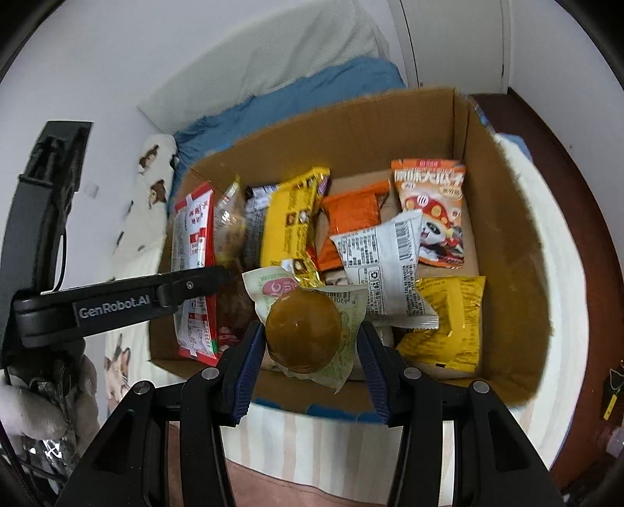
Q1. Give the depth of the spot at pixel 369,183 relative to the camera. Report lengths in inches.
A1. Looks like 11.6 inches.

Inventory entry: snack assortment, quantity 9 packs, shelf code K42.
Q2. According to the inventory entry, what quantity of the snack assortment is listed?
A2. 9 packs

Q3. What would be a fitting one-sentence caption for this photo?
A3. A robot gripper holds a round brown item in a clear wrapper above a box of packaged snacks.

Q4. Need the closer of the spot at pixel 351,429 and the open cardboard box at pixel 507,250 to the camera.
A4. The open cardboard box at pixel 507,250 is nearer the lens.

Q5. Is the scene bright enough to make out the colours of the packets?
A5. Yes, the scene is lit well enough for the yellow, orange and red packets to be told apart.

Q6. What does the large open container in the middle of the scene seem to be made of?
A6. Brown cardboard

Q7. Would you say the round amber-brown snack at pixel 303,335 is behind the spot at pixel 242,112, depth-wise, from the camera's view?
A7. No.

